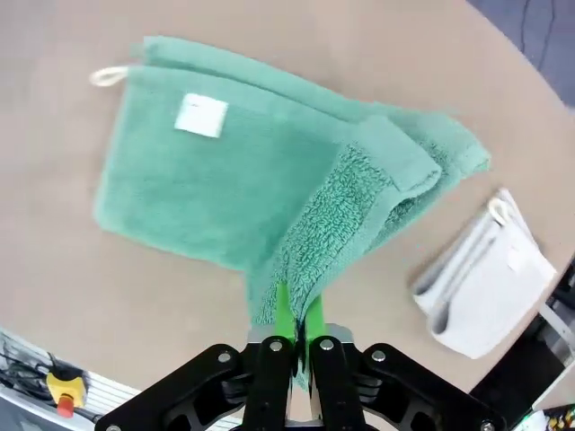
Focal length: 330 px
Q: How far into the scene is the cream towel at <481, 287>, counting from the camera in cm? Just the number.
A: 35.0
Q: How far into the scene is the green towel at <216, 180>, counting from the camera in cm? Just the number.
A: 27.5
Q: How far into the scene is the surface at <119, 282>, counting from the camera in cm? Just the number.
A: 30.5
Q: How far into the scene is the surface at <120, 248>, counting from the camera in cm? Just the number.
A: 29.0
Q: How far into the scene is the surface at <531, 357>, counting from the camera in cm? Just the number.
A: 140.7
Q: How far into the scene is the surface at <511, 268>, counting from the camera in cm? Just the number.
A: 34.6
